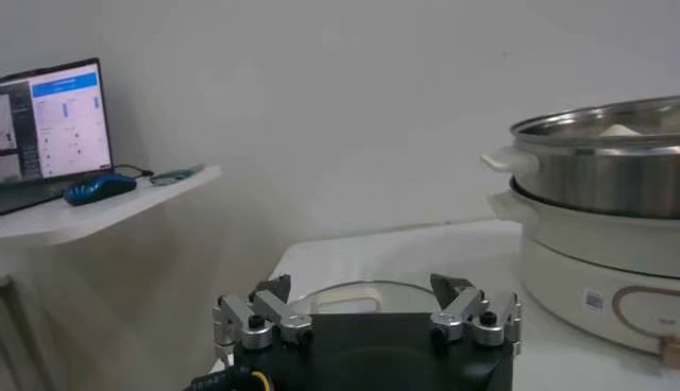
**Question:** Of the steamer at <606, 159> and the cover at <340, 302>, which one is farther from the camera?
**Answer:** the cover

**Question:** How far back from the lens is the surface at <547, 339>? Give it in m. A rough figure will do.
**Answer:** about 0.38m

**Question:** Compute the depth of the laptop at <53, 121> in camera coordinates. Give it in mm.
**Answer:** about 719mm

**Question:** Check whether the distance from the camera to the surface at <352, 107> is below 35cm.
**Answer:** no

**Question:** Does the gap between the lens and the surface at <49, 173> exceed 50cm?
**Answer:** yes

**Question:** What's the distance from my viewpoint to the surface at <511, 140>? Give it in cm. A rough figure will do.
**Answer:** about 70cm

